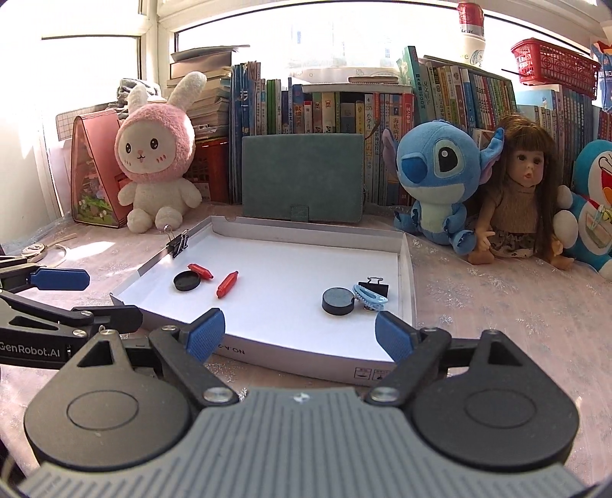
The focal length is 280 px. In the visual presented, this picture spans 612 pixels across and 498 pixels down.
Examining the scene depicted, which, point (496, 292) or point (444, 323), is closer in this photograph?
point (444, 323)

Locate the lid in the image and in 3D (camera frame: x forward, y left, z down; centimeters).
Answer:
(186, 281), at (32.6, 14.0, 4.6)

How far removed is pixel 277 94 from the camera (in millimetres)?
497

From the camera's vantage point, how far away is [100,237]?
1.509 ft

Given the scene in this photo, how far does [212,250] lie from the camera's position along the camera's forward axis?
404 millimetres

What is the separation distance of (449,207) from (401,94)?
0.762 ft

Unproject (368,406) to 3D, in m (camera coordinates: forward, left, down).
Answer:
(0.052, -0.014, 0.035)

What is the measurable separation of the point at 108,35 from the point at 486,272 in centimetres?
106.5

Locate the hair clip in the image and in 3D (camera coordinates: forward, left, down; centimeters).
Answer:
(368,296), at (28.8, -6.9, 5.4)

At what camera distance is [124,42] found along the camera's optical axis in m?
0.583

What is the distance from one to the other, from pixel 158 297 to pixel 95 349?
26.1 cm

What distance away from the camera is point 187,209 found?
1.713 feet

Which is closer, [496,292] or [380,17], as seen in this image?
[496,292]

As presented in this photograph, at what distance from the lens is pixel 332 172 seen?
1.511ft

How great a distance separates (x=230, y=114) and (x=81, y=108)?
452 mm

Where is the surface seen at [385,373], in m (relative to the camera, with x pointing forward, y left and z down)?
(0.190, -0.061, 0.096)

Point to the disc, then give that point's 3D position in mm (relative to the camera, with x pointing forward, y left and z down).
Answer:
[337,301], at (283, -35, 58)

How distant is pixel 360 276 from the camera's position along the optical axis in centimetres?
33.9

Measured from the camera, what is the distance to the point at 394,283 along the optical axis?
323mm

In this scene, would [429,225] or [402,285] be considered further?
[429,225]
